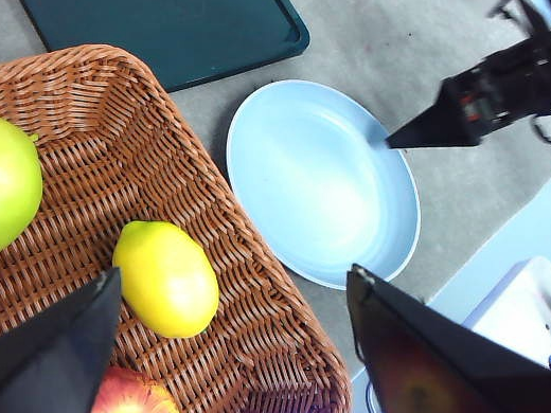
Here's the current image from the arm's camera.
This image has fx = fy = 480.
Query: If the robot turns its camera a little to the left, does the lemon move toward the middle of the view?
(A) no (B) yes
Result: B
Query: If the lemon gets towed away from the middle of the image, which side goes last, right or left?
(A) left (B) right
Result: B
